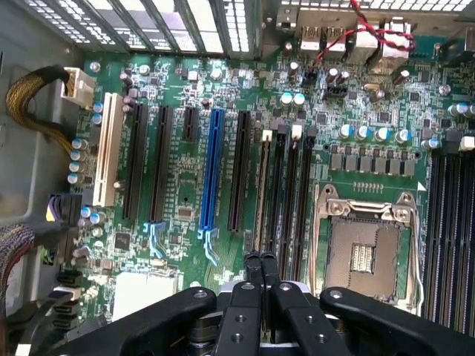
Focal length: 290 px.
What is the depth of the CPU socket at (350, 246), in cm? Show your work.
True size ≈ 7.5 cm
Edges: (310, 242), (417, 253)
Size in the image = √((417 − 310)² + (253 − 242)²) = 108 px
Distance from the camera = focal length × true size / size in the image = 290 × 7.5 / 108 = 20.1 cm
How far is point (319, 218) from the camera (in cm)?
21.4
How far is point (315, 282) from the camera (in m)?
0.211
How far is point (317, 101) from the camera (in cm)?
22.0
